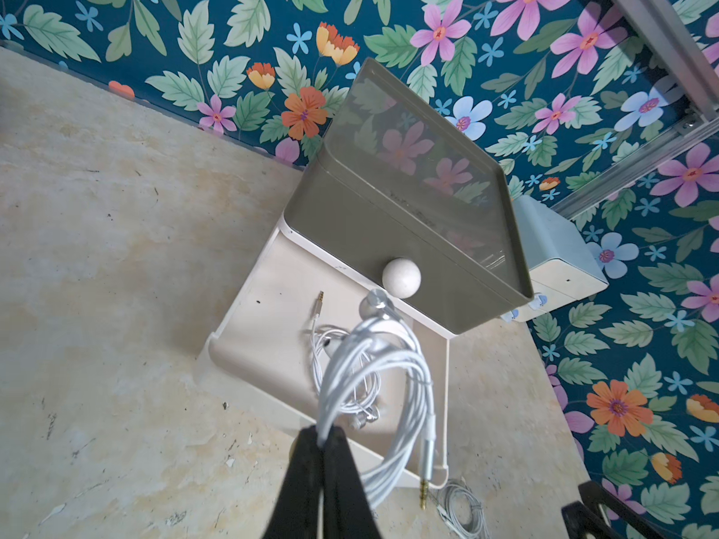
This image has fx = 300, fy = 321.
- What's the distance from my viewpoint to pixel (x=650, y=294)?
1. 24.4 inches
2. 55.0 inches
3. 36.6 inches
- 1.
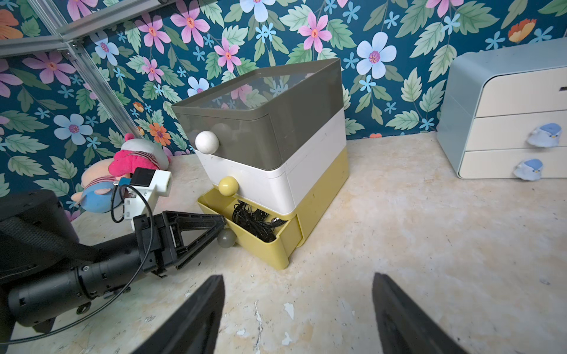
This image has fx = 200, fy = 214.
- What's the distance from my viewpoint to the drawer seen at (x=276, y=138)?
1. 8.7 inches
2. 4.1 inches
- 1.
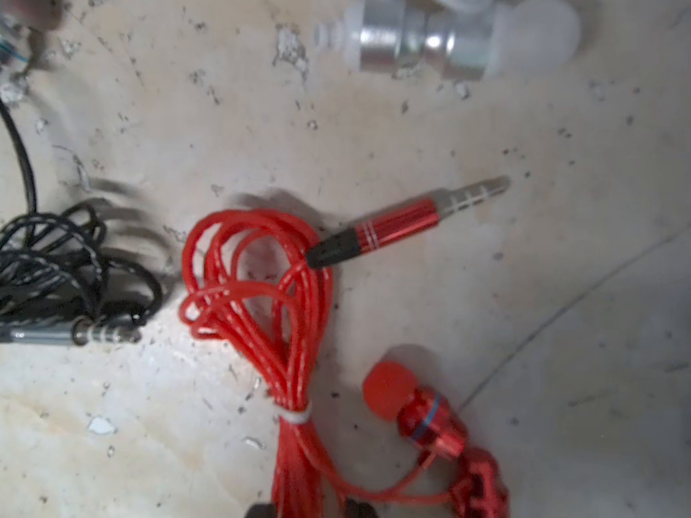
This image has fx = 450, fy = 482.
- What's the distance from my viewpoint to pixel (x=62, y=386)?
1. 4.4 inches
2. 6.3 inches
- 1.
